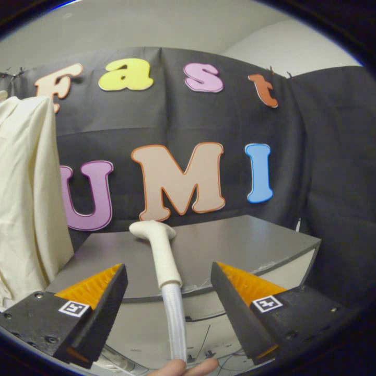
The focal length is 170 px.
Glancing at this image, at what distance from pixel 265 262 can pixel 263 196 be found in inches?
21.89

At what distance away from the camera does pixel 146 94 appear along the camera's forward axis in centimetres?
57.2

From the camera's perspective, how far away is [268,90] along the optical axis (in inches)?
29.35

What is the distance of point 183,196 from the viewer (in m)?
0.630

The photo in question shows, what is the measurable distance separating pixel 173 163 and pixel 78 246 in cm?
56.0

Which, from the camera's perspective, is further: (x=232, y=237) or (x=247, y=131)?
(x=247, y=131)

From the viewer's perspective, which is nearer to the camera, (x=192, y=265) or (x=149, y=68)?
(x=192, y=265)

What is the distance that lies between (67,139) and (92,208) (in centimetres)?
32.1

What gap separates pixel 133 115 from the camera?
563mm

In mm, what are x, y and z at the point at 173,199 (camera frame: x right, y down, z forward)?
(-54, 49, 618)

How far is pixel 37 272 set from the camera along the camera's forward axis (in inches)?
6.42

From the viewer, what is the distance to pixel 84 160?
52.7 cm

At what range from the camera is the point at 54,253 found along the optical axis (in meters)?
0.210

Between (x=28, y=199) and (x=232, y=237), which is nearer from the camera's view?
(x=28, y=199)

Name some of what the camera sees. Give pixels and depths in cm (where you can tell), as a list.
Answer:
- white garment steamer [161,249]: 26.8 cm
- grey table [249,242]: 34.1 cm
- cream button-up shirt [8,200]

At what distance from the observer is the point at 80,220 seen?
569mm

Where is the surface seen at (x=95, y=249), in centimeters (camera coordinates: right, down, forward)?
(-21.2, 16.2, 33.2)

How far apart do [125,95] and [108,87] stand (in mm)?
97
